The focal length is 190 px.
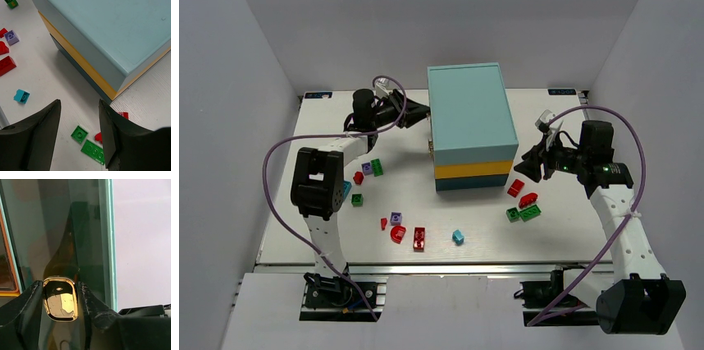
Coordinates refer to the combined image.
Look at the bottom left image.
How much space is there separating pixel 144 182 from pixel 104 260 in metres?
0.66

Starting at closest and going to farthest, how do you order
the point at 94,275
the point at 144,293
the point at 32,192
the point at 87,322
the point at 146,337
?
the point at 146,337, the point at 87,322, the point at 32,192, the point at 94,275, the point at 144,293

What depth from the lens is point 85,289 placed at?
12.2cm

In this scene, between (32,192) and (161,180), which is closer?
(32,192)

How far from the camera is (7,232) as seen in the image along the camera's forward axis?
143 millimetres

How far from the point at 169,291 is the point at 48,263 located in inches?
30.80

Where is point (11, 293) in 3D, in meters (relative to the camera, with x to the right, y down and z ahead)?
(-0.065, 0.025, 0.164)

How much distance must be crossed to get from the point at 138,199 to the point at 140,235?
0.14m

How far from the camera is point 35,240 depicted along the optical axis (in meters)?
0.14

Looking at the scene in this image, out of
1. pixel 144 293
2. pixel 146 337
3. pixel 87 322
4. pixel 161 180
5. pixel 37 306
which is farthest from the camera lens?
pixel 144 293

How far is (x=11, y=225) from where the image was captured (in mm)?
143

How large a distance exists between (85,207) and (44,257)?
50 millimetres

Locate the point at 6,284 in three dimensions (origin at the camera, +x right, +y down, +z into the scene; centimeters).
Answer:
(-7.0, 1.8, 16.2)

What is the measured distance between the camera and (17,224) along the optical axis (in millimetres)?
142

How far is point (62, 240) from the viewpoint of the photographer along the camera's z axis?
0.14 m

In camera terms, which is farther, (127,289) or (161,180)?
(127,289)

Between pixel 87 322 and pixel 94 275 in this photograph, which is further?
pixel 94 275

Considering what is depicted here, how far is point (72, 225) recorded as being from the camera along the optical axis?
0.455 ft

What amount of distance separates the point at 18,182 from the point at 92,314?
106 mm

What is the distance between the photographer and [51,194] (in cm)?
13.1

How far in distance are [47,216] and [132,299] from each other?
0.78 m

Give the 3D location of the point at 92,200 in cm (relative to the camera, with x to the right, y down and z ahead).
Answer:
(0.4, -4.4, 13.2)

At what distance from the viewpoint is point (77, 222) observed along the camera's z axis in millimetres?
138
